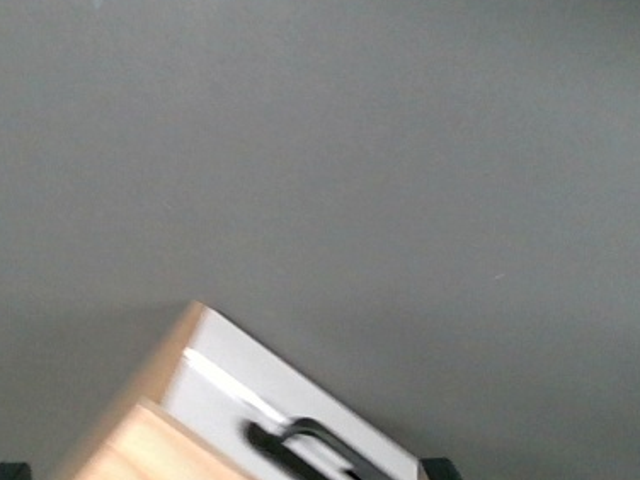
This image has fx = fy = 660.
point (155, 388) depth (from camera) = 14.8 inches
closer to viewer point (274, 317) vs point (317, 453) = point (317, 453)
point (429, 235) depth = 21.9 inches
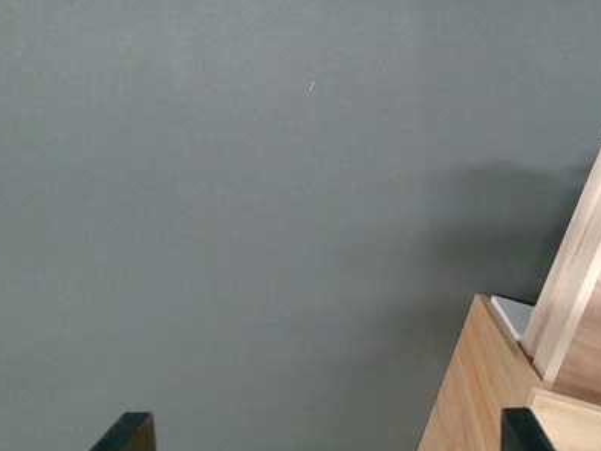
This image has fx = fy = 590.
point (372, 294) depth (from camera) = 22.9 inches
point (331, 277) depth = 23.0 inches
